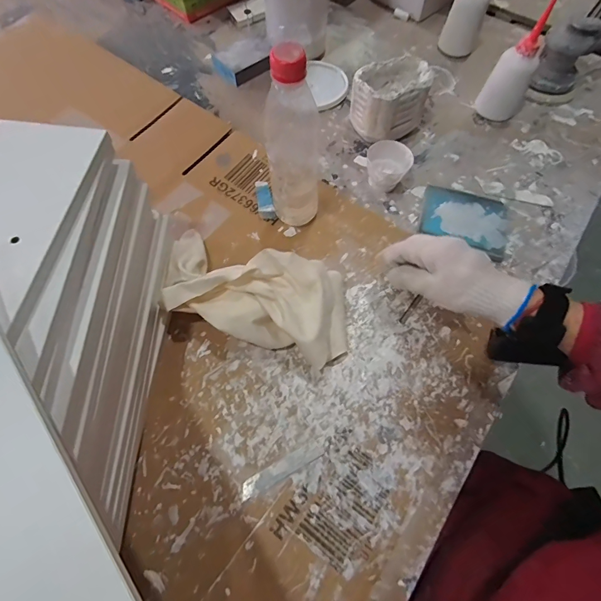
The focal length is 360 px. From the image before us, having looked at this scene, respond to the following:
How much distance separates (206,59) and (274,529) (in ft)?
2.42

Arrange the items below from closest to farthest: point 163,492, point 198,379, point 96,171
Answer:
point 96,171 → point 163,492 → point 198,379

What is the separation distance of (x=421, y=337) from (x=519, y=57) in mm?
446

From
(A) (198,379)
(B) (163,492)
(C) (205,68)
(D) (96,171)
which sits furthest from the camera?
(C) (205,68)

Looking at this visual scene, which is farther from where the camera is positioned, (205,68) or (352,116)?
(205,68)

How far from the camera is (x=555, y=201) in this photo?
1.753 feet

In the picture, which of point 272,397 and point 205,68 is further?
point 205,68

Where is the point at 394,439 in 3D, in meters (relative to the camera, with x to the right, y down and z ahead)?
(0.102, 0.151, 0.391)

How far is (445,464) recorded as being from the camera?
38.6cm

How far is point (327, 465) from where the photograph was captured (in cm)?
38.1

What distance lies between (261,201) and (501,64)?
1.391 ft

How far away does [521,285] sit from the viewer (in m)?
0.34

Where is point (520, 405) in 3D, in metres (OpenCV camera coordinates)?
(0.704, 0.336, 1.154)

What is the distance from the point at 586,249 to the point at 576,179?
3.847 feet

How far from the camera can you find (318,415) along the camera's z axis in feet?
1.32

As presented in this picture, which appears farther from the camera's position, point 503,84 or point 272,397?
point 503,84

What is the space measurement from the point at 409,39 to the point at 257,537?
0.84m

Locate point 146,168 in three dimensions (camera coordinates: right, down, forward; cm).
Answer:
(-23.2, -19.9, 54.3)

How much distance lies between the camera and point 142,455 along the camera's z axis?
385 mm

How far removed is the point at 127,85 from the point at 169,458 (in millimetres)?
577

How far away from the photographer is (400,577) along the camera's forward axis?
345mm

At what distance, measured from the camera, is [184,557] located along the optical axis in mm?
346

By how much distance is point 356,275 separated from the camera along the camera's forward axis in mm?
478
